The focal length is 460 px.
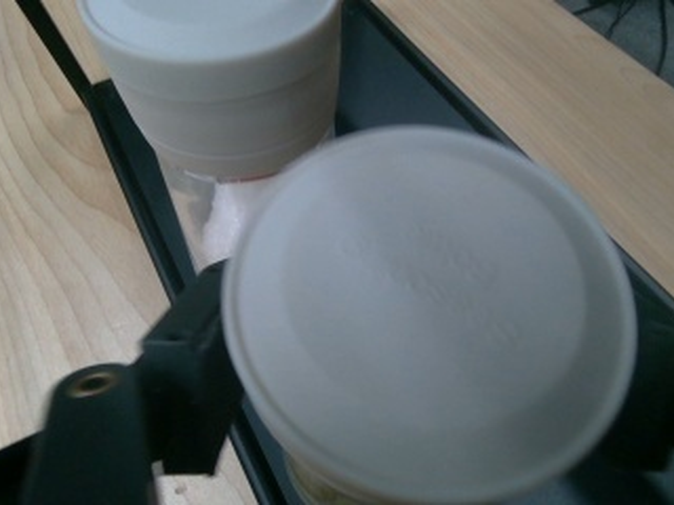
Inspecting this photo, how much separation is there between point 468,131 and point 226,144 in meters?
0.195

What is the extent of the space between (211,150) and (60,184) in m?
0.200

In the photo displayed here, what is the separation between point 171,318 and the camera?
77mm

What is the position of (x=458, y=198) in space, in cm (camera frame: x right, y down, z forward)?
(1.9, -0.9, 7.3)

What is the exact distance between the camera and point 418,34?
1.086ft

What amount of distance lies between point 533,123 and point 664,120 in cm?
8.6

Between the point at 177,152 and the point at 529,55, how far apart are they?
0.962 ft

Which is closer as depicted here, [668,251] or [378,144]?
[378,144]

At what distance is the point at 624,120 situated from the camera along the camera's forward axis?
0.285m

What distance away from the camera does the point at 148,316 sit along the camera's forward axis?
0.220 m

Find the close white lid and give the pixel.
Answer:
(430, 316)

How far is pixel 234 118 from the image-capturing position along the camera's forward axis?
100 millimetres

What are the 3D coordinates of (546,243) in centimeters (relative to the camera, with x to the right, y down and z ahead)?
(3.2, -0.1, 6.8)

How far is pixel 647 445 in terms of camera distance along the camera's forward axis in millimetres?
70

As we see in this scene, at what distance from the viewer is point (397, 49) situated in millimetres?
305

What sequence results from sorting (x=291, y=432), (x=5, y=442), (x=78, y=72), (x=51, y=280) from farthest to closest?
1. (x=78, y=72)
2. (x=51, y=280)
3. (x=5, y=442)
4. (x=291, y=432)

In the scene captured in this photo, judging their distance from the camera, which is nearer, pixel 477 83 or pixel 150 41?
pixel 150 41

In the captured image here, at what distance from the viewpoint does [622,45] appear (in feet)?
4.630
